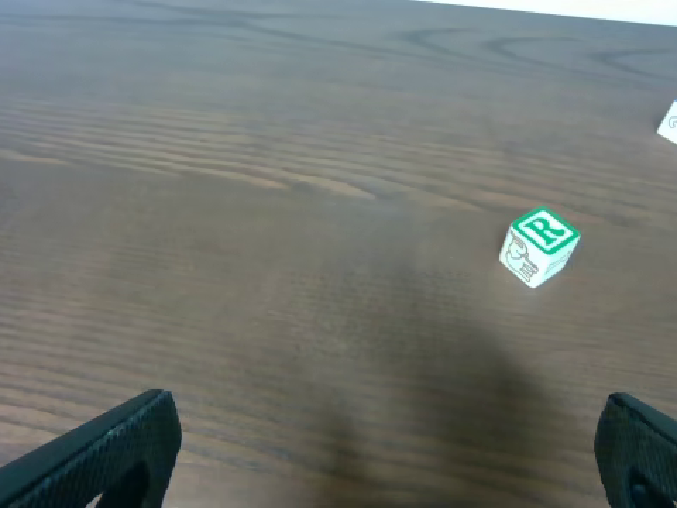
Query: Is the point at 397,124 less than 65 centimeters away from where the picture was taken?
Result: Yep
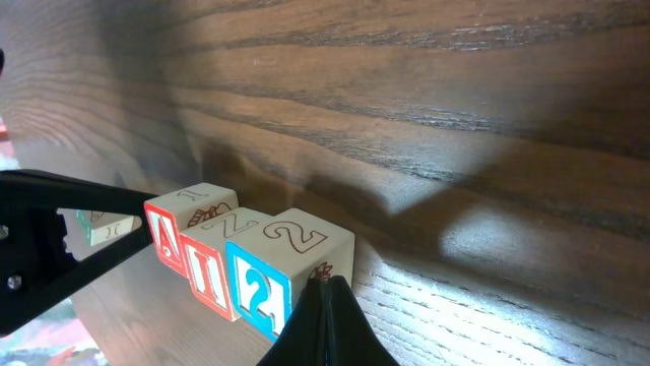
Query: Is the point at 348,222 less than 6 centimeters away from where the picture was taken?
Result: Nope
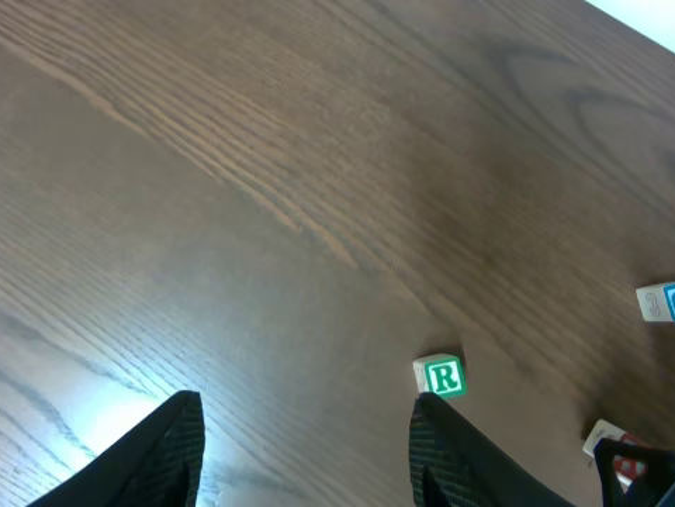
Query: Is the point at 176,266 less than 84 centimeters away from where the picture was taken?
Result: Yep
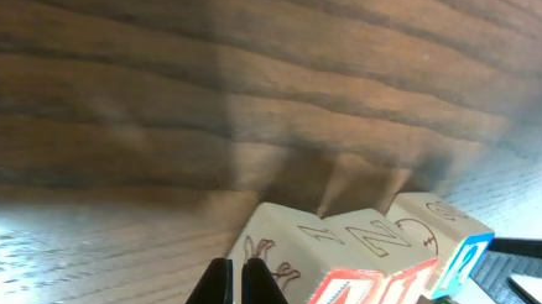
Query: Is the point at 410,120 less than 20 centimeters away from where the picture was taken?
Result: Yep
